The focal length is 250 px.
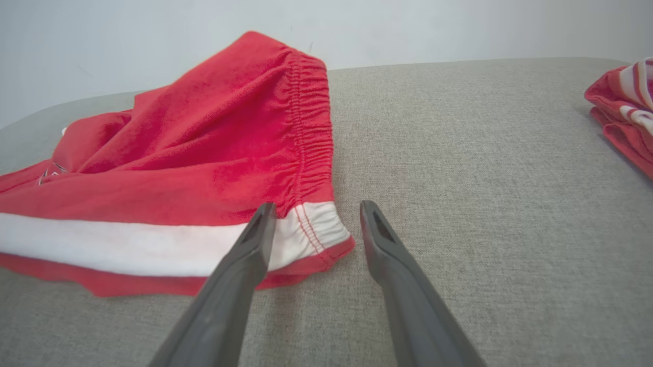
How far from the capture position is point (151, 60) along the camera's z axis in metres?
0.567

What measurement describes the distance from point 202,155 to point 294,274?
78 millimetres

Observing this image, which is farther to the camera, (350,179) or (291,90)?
(350,179)

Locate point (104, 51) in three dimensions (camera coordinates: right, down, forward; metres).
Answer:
(-0.525, -0.358, 0.560)

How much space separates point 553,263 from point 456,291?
1.95 inches

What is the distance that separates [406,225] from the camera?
0.138 meters

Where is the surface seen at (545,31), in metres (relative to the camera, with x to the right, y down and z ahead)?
(0.384, -0.304, 0.421)

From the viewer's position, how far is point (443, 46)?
46.6 cm

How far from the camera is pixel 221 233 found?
12.2 centimetres

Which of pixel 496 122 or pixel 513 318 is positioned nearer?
pixel 513 318

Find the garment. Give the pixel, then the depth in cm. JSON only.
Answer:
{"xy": [204, 153], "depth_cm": 13.1}

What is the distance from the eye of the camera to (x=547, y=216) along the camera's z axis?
0.131 m

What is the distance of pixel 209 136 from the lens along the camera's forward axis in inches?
5.01

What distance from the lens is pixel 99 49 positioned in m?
0.558

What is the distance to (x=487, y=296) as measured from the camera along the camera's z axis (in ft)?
0.359

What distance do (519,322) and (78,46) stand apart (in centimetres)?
91.3

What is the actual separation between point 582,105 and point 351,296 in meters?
0.253

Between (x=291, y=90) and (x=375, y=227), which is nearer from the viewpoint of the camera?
(x=375, y=227)
